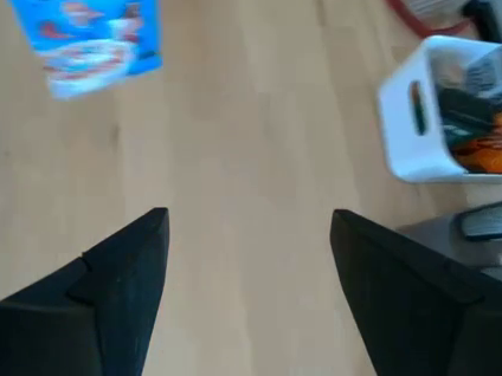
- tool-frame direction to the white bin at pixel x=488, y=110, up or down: down
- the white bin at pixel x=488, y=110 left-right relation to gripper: right
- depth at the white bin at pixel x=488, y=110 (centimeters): 36.5
